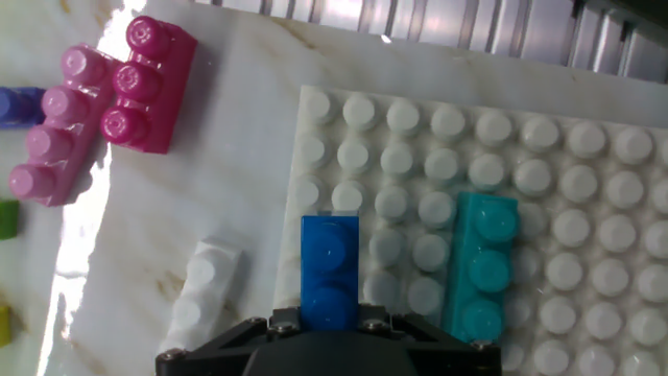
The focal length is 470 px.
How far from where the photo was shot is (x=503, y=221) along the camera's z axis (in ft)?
0.756

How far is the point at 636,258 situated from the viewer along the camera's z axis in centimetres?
24.0
